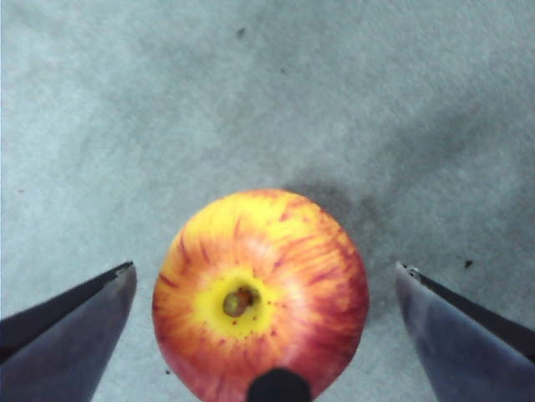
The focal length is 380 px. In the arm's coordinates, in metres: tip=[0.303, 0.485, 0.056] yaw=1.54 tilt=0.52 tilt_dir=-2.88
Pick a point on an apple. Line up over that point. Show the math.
Apple: at (259, 294)
Where the gripper would land: (273, 272)
Error right in the image: about 0.000 m
Error up in the image: about -0.005 m
Image right, in the arm's axes = (cos(yaw), sin(yaw)) = (cos(1.54), sin(1.54)) = (0.031, 1.000)
Image up, in the arm's axes = (-sin(yaw), cos(yaw)) = (-1.000, 0.031)
Move = error right * image right + error up * image up = 0.000 * (0.031, 1.000) + (-0.005) * (-1.000, 0.031) = (0.005, 0.000) m
New position = tip + move = (0.303, 0.485) + (0.005, 0.000) = (0.308, 0.485) m
Length of the move = sqrt(0.005^2 + 0.000^2) = 0.005 m
Lined up already (within 0.02 m)? 0.005 < 0.02, so yes
